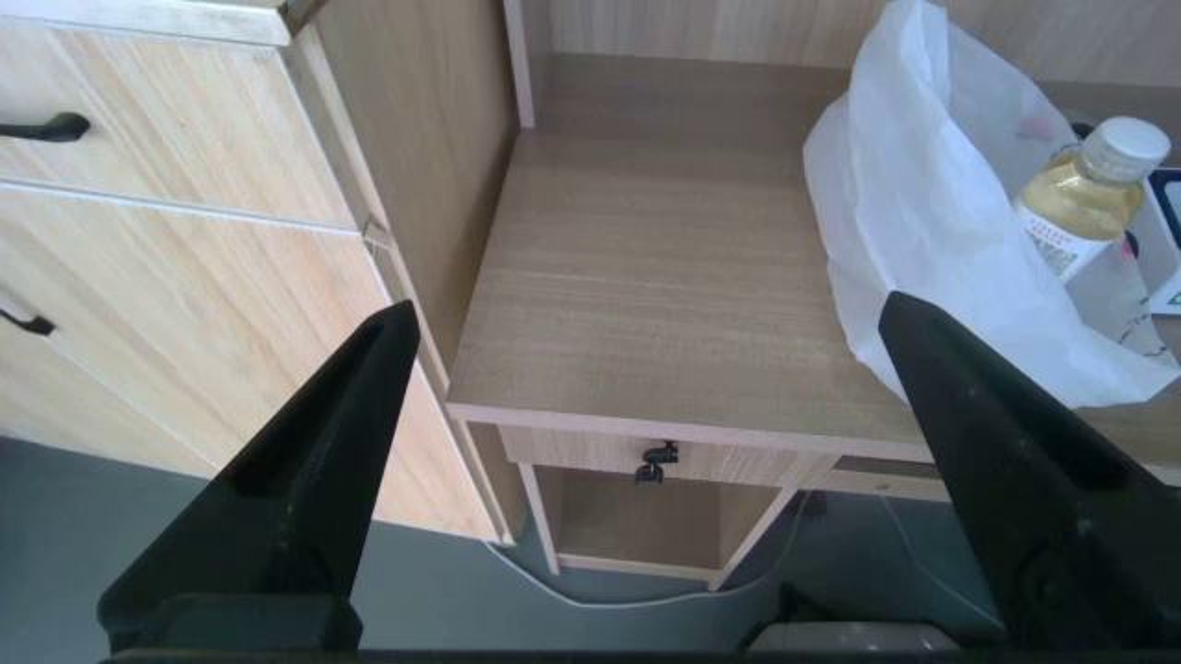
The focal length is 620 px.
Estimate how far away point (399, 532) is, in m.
1.091
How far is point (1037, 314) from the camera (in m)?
0.391
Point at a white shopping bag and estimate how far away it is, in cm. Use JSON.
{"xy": [929, 146], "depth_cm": 41.3}
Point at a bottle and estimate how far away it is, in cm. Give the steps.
Pixel: (1080, 200)
Edge pixels: (1070, 154), (1126, 225)
Apparent size = sqrt((1126 - 1070)^2 + (225 - 154)^2) = 90 px
Physical size ≈ 5.5 cm
Depth = focal length * physical size / apparent size = 620 * 5.5 / 90 = 37.9 cm
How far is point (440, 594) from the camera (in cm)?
103.4
